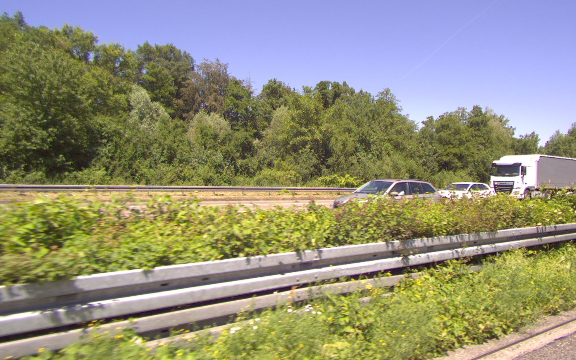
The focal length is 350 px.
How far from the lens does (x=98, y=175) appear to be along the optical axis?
2103 cm

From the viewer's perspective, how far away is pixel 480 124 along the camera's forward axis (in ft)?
167

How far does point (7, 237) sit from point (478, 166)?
46.8 m

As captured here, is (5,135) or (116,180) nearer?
(5,135)

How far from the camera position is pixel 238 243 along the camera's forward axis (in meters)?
3.22

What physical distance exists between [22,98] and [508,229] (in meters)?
25.6

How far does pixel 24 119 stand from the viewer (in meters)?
19.1

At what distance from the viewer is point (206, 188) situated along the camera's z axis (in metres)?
23.7

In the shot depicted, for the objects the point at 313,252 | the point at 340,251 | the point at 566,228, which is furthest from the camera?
the point at 566,228

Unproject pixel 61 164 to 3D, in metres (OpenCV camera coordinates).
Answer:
(-13.50, -0.90, 21.00)

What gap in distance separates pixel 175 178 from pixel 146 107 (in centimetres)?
1744

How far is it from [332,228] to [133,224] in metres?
2.14

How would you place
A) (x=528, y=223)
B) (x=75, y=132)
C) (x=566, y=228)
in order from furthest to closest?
(x=75, y=132) → (x=566, y=228) → (x=528, y=223)

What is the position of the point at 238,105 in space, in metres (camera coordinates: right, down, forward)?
(-7.97, -11.50, 56.47)

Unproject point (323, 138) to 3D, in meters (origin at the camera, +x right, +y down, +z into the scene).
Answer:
(3.23, -3.68, 32.54)

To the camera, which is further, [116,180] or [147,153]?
[147,153]

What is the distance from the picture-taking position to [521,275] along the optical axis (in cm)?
457

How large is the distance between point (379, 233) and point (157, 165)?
22.3m

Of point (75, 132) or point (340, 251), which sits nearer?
point (340, 251)

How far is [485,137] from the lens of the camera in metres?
50.9

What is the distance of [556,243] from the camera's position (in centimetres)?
660

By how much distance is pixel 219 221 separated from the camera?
355cm

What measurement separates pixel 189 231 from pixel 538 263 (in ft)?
15.7
